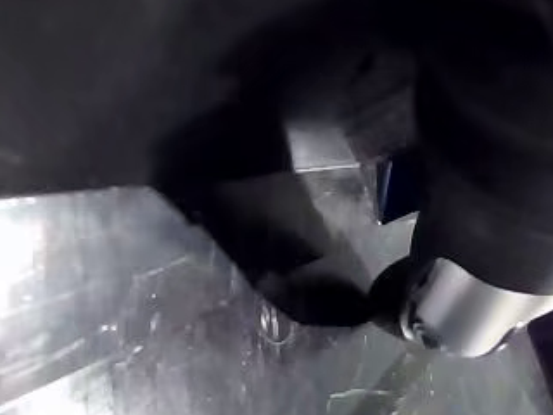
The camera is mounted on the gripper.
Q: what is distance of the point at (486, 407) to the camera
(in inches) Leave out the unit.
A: 6
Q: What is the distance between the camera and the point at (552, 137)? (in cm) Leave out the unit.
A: 7
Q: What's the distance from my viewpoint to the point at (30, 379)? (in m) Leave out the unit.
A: 0.08
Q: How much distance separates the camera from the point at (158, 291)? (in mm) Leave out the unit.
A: 94
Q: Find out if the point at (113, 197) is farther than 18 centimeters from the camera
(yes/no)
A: no
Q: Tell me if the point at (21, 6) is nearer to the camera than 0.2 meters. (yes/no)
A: yes
